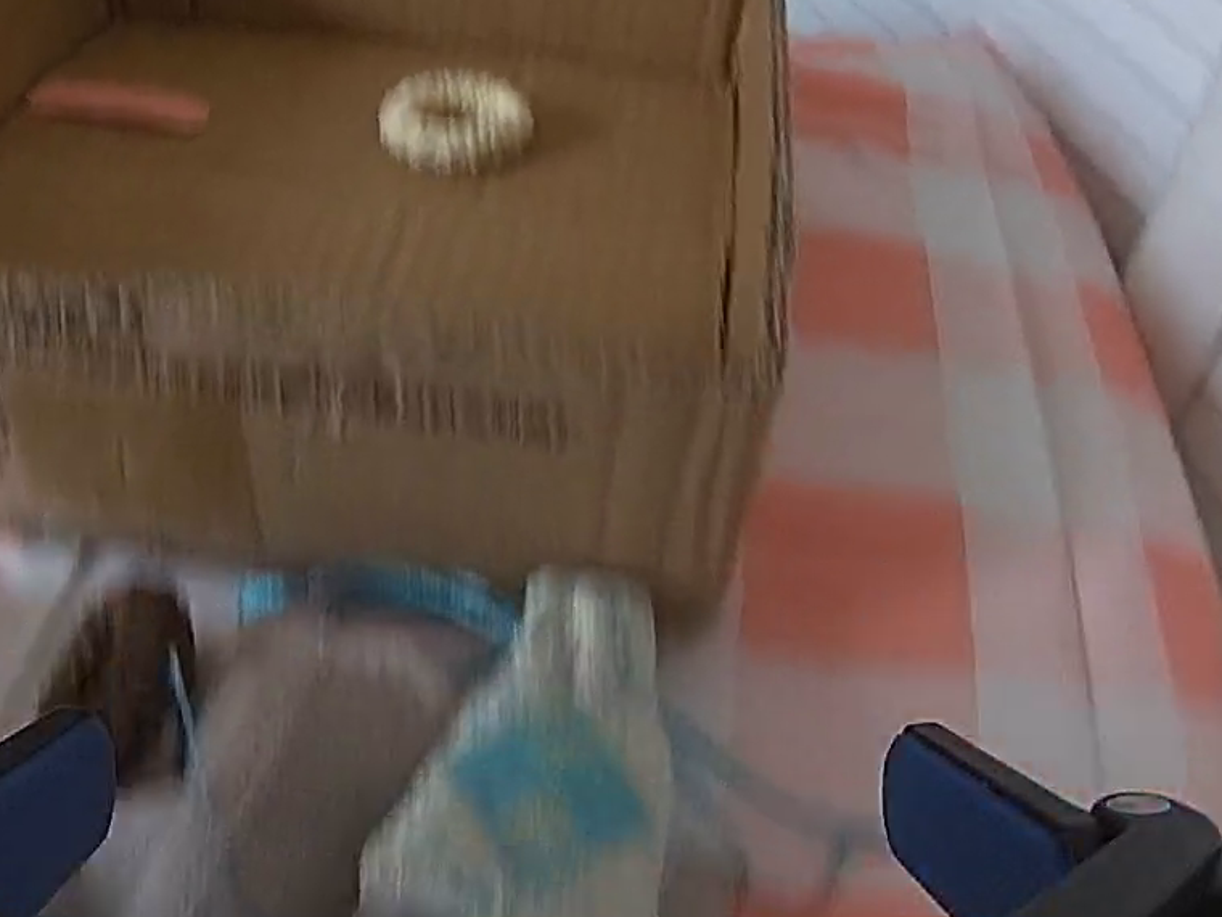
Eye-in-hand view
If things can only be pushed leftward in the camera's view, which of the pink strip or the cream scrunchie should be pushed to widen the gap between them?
the pink strip
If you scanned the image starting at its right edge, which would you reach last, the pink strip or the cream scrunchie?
the pink strip
